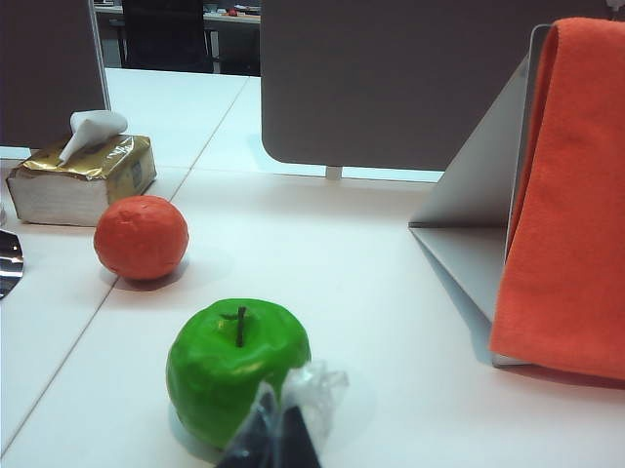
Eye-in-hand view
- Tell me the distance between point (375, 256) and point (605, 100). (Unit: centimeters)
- About 23.6 centimeters
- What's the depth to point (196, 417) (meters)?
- About 0.226 meters
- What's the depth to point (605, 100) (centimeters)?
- About 27.9 centimeters
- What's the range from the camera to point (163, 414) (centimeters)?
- About 27.2 centimeters
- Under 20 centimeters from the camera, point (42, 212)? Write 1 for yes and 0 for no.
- 0
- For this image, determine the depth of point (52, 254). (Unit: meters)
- About 0.419 meters
